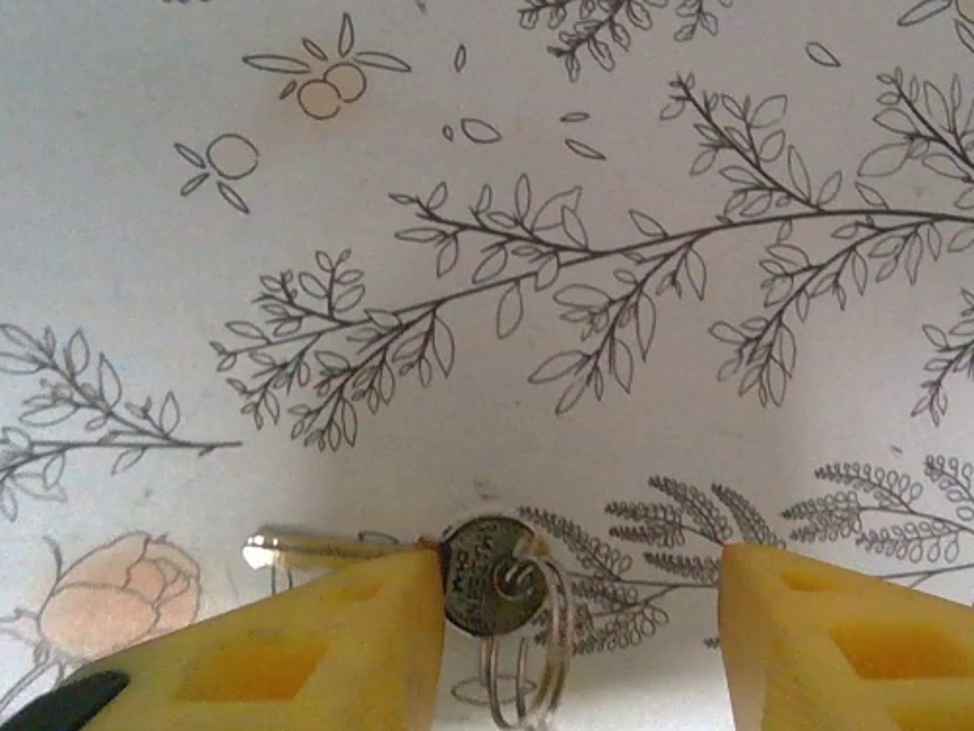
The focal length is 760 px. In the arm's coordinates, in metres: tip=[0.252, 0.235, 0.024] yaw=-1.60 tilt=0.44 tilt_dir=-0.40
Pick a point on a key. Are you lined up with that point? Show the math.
Key: pixel (487, 582)
Where the gripper would land: (567, 554)
Error right in the image ≈ -0.011 m
Error up in the image ≈ -0.002 m
Image right, in the arm's axes = (cos(yaw), sin(yaw)) = (cos(-1.60), sin(-1.60)) = (-0.029, -1.000)
Image up, in the arm's axes = (-sin(yaw), cos(yaw)) = (1.000, -0.029)
Move = error right * image right + error up * image up = -0.011 * (-0.029, -1.000) + (-0.002) * (1.000, -0.029) = (-0.002, 0.011) m
Goal = tip + move = (0.252, 0.235) + (-0.002, 0.011) = (0.250, 0.246) m
Length of the move = sqrt((-0.002)^2 + 0.011^2) = 0.011 m
Lined up (within 0.02 m)? 0.011 < 0.02, so yes
